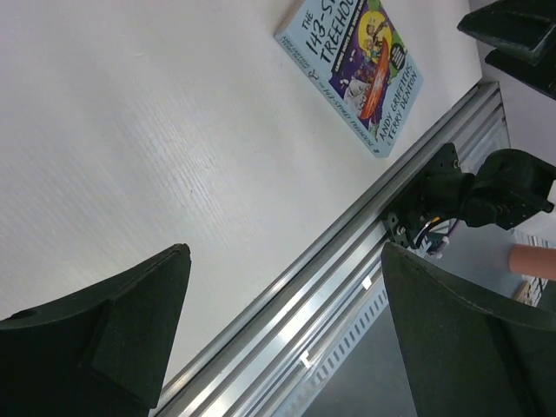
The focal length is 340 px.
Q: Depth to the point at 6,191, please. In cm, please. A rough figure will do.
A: 21
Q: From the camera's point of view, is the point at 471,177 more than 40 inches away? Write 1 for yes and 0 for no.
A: 0
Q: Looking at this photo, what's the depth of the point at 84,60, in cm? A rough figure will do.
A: 23
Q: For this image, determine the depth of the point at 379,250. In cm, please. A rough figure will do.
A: 45
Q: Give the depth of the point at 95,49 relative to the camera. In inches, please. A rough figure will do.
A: 9
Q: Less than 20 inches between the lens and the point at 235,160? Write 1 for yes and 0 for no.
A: 1
